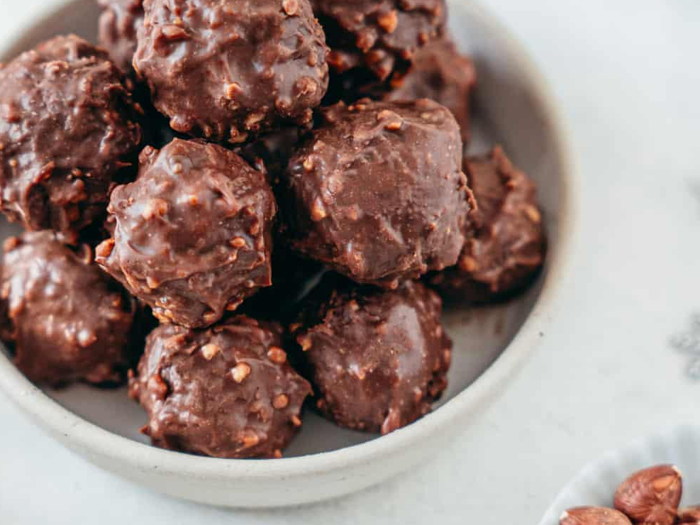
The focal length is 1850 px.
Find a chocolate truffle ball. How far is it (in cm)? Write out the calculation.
Position in the image: (54, 135)
Edges: (26, 227), (83, 41)
Size in pixels = sqrt((83 - 26)**2 + (227 - 41)**2) = 195 px
True size ~ 4.2 cm
Distance from the camera = focal length * true size / size in pixels = 1850 * 4.2 / 195 = 39.8 cm
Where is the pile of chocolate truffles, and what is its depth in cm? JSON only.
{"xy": [254, 184], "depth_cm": 38.1}
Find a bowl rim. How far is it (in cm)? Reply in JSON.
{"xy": [280, 466], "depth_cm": 38.7}
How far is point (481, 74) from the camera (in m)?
0.46
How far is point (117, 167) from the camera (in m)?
0.40
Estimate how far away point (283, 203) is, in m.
0.40
